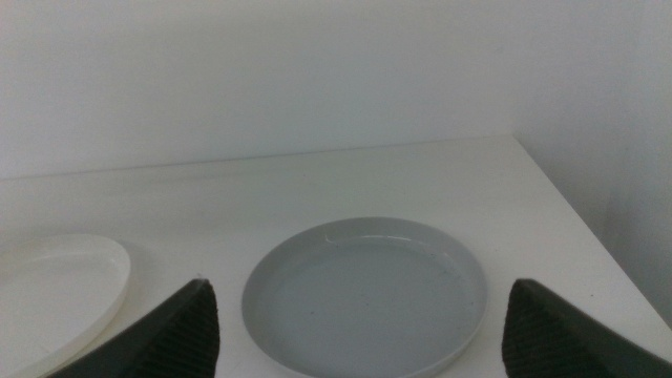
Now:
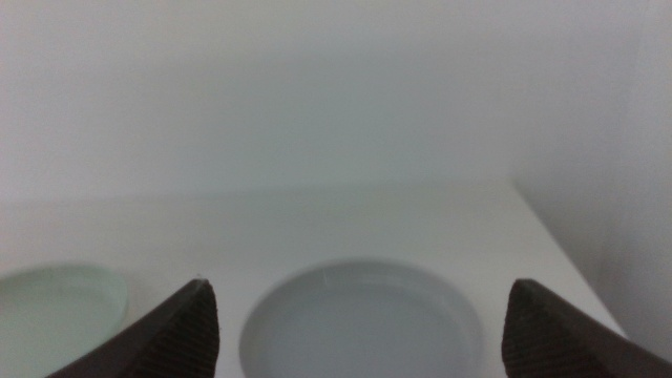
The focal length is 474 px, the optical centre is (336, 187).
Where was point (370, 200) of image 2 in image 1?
[371, 160]
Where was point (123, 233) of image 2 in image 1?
[123, 202]
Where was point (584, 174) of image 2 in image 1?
[591, 126]
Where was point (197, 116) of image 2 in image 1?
[192, 79]
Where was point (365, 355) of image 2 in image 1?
[369, 312]
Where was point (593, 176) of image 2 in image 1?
[601, 128]
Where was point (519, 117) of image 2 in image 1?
[523, 68]
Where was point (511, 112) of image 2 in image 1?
[516, 64]
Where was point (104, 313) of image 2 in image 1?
[106, 280]
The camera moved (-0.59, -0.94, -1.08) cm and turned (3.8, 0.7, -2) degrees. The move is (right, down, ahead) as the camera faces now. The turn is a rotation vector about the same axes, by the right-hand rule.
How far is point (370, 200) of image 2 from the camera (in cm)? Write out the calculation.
In image 1: (371, 160)
Lens distortion: small
With the camera's turn undone = (371, 160) rotated by (-3.8, -0.7, 2) degrees = (366, 193)
Parallax in y = 193 - 200 = -7 px, too small to triangulate
Depth ≈ 62.7 cm
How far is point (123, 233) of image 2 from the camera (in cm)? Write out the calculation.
In image 1: (123, 202)
Lens distortion: small
With the camera's turn undone = (123, 202) rotated by (-3.8, -0.7, 2) degrees = (114, 226)
Parallax in x = 114 - 123 = -9 px, too small to triangulate
Depth ≈ 57.3 cm
